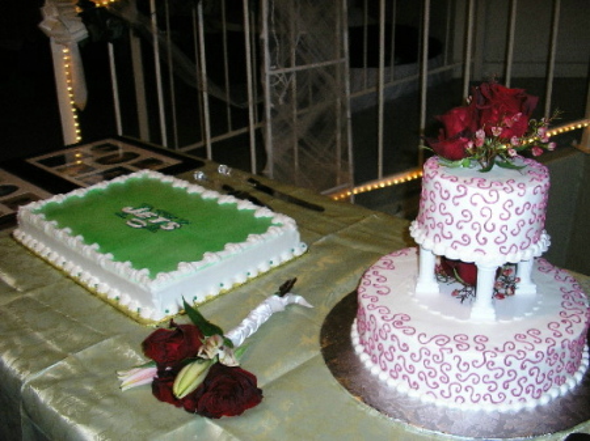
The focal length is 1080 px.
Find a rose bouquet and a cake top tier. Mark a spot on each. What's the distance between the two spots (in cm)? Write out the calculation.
Rose bouquet: pixel (205, 361), depth ≈ 126.1 cm
Cake top tier: pixel (483, 212), depth ≈ 123.0 cm
Offset across the image ≈ 36.3 cm
Depth offset = 126.1 - 123.0 = 3.1 cm
Distance = sqrt(offset across the image^2 + depth offset^2) = sqrt(36.3^2 + 3.1^2) = 36.4 cm
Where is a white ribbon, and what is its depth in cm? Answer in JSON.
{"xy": [262, 316], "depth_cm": 143.3}
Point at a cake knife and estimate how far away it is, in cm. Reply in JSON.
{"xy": [283, 195], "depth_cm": 187.4}
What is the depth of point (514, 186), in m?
1.229
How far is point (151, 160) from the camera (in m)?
2.068
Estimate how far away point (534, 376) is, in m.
1.247
